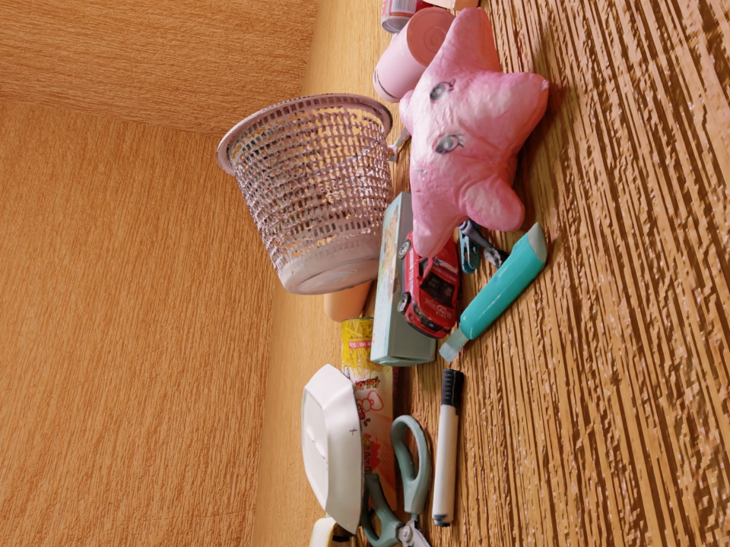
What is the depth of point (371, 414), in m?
0.762
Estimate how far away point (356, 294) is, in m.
0.993
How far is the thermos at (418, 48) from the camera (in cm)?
81.1
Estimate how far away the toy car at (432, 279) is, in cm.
64.0
